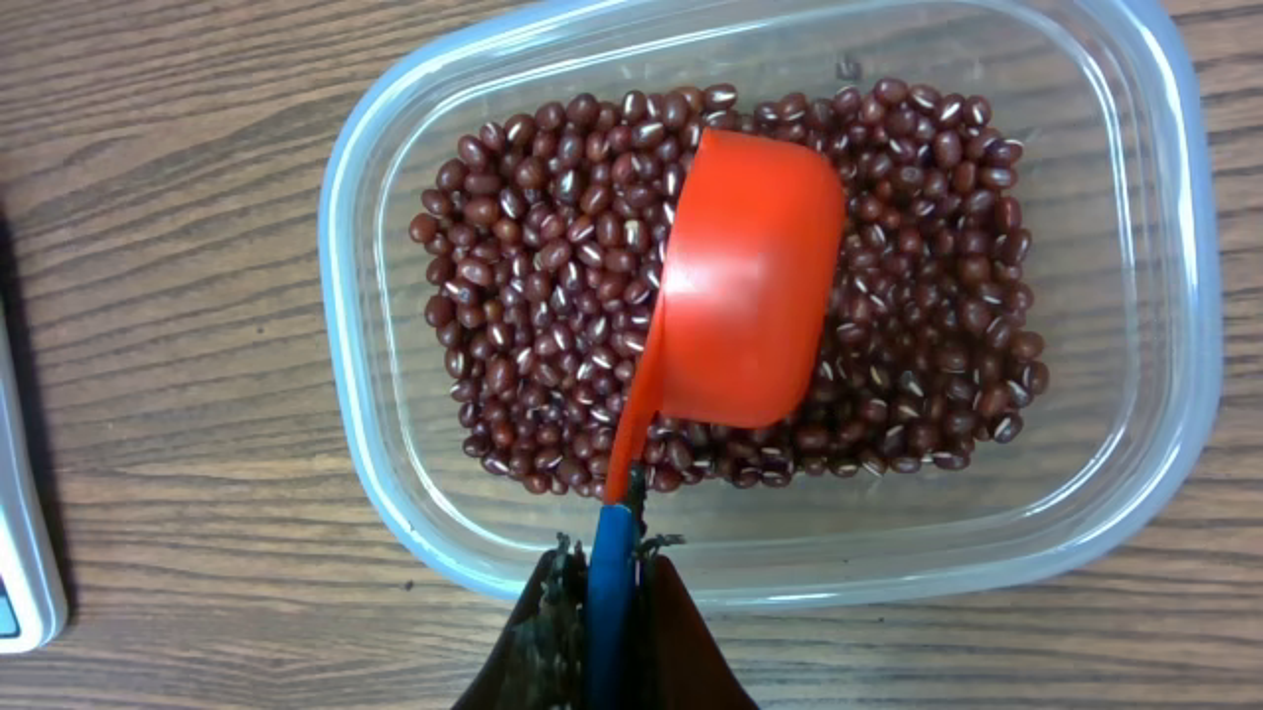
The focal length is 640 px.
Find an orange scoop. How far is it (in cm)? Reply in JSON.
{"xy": [756, 233], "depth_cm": 11.3}
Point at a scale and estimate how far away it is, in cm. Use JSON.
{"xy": [32, 598], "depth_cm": 23.0}
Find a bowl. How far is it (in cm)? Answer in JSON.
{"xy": [1080, 68], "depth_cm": 16.6}
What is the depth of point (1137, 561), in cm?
17.0
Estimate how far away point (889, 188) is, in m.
0.15
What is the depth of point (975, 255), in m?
0.14
